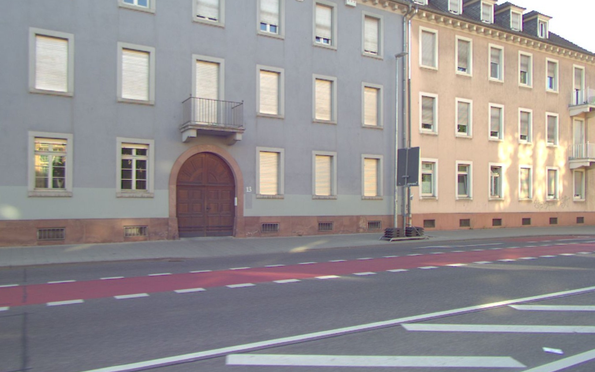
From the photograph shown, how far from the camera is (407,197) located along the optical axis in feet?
77.3

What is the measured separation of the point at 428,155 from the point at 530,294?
18113 millimetres

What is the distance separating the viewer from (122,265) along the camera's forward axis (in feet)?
32.0

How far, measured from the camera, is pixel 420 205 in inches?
946

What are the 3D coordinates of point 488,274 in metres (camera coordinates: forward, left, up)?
(9.02, -3.74, -1.68)

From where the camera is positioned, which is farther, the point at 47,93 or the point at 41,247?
the point at 47,93

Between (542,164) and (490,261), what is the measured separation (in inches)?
892

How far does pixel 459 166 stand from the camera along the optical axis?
28.3 meters

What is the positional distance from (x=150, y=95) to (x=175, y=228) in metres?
5.00

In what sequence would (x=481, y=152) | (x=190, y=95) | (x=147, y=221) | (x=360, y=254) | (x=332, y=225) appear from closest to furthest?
1. (x=360, y=254)
2. (x=147, y=221)
3. (x=190, y=95)
4. (x=332, y=225)
5. (x=481, y=152)

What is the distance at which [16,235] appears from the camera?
13.5 metres

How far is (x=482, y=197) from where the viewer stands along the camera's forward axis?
26864 mm

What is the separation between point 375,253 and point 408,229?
7.58m

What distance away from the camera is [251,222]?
18395 millimetres

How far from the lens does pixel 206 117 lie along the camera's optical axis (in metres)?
17.5

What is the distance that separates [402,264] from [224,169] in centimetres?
992

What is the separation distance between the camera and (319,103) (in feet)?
67.8

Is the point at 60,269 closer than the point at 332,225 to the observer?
Yes

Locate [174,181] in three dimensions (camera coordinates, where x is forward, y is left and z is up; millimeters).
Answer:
(16769, 4890, 178)

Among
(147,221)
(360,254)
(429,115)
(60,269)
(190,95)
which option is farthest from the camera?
(429,115)

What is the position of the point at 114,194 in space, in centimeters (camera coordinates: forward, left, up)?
(1535, 672, -30)

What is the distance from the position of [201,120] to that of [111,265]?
876 cm

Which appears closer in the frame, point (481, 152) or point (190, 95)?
point (190, 95)
